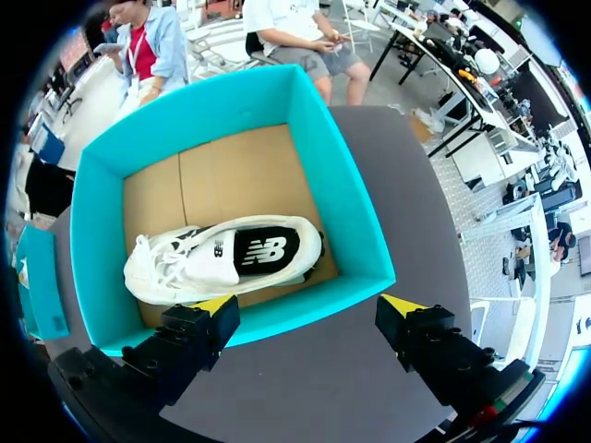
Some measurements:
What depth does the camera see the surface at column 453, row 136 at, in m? Depth: 1.025 m.
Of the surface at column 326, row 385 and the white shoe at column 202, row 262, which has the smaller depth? That's the white shoe at column 202, row 262.
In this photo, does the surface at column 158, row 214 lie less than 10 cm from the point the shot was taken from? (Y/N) N.
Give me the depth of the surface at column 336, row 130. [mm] I'd estimate 184 mm.
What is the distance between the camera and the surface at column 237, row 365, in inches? The surface at column 237, row 365 sits about 9.3 in away.
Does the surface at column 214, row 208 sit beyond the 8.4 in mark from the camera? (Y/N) Y.
